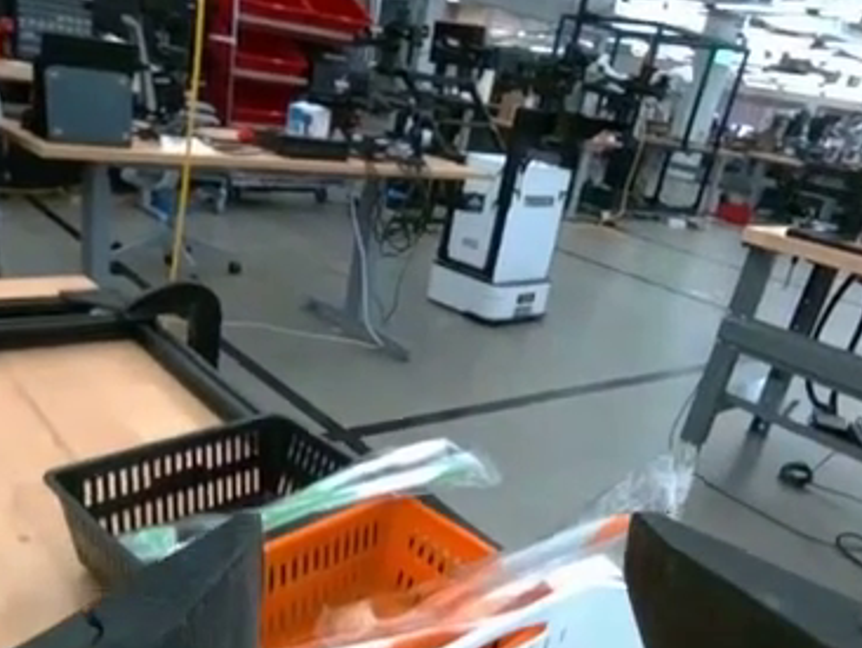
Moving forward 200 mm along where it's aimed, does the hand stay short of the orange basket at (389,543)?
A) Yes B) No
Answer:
A)
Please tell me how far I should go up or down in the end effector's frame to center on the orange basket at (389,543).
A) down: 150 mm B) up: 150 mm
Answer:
A)
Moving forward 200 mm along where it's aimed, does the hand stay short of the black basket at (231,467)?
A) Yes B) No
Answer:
A)
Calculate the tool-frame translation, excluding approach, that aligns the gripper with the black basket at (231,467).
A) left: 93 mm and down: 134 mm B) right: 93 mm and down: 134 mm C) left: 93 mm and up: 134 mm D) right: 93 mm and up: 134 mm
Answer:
A)
